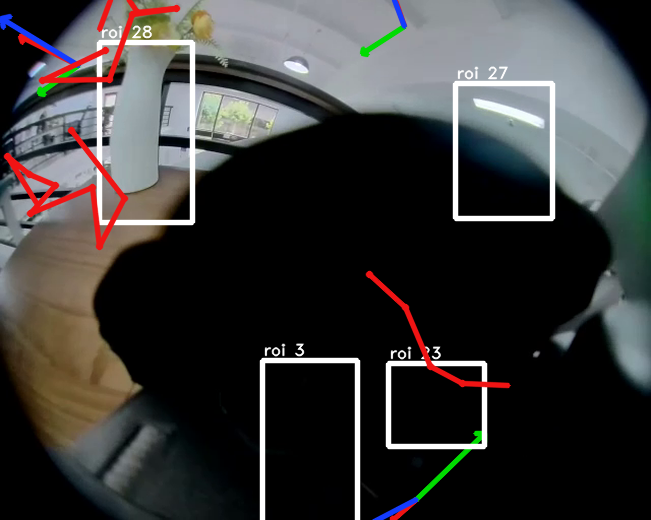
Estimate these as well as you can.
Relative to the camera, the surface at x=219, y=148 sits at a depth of 33.2 centimeters.
